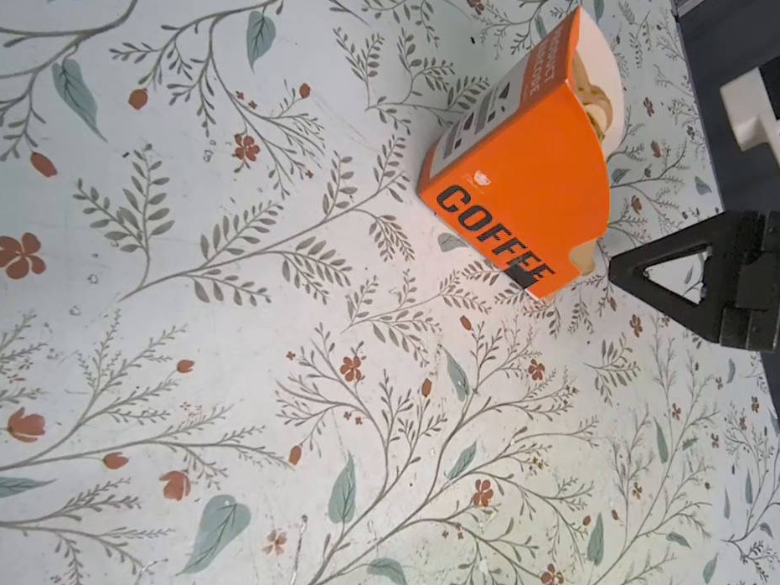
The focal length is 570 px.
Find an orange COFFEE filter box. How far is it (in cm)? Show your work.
Pixel: (516, 169)
Edge pixels: (489, 90), (608, 214)
Apparent span = sqrt((608 - 489)^2 + (214 - 90)^2) = 172 px
Physical span ≈ 8.9 cm
Distance = focal length * physical span / apparent span = 570 * 8.9 / 172 = 29.5 cm
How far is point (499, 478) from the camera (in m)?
0.345
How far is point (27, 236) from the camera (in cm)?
21.7
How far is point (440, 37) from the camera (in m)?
0.376
